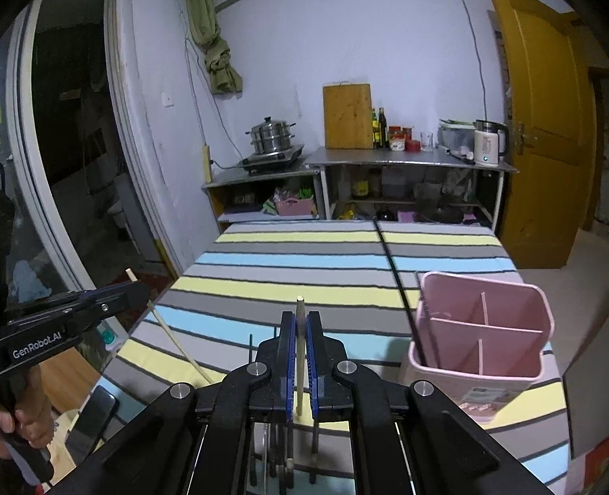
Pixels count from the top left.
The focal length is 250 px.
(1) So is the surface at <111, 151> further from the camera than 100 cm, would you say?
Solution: Yes.
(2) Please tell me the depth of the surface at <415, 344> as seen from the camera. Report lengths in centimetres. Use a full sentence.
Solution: The range from the camera to the surface at <415, 344> is 19 cm.
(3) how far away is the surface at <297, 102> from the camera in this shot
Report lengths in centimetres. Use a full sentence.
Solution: Relative to the camera, the surface at <297, 102> sits at a depth of 144 cm.
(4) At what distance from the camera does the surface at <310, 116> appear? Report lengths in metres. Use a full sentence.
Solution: The surface at <310, 116> appears at a camera distance of 1.48 m.
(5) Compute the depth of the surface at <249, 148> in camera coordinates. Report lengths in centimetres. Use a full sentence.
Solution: The camera sees the surface at <249, 148> at a depth of 169 cm.
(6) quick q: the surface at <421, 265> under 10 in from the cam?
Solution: No.
